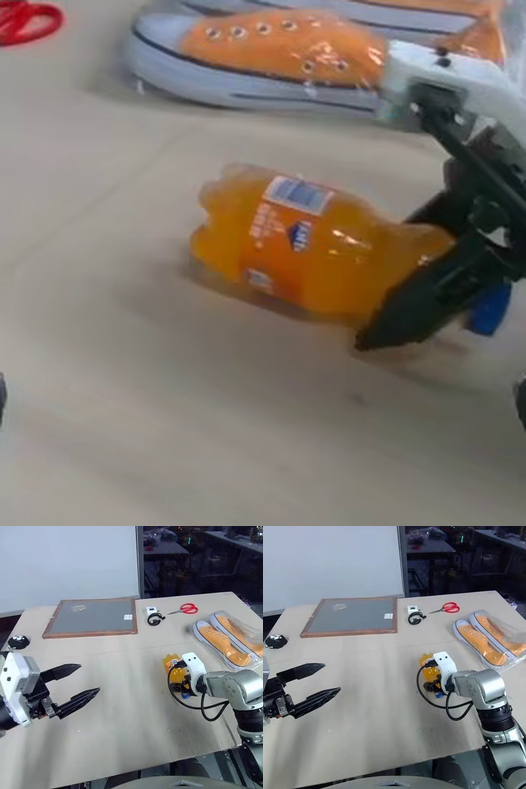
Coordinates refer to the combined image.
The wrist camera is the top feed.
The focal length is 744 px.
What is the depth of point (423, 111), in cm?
28.1
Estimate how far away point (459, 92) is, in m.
0.28
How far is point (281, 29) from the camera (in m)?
0.50
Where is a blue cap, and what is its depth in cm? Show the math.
Pixel: (491, 306)
Endpoints: (477, 333), (502, 283)
Size in pixels = sqrt((502 - 477)^2 + (333 - 283)^2) = 56 px
Physical size ≈ 2.4 cm
Distance from the camera = focal length * physical size / size in pixels = 744 * 2.4 / 56 = 31.9 cm
